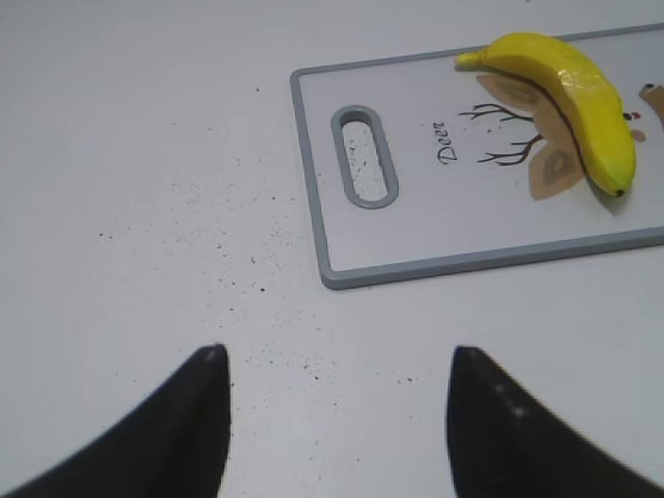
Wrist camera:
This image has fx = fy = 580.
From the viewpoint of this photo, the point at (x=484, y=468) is 0.10m away.
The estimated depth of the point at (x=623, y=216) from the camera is 0.40m.
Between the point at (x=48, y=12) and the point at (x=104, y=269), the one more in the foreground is the point at (x=104, y=269).
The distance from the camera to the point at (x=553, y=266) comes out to 0.39m.
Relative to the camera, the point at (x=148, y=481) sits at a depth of 0.07m.
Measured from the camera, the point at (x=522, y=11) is 0.55m away.
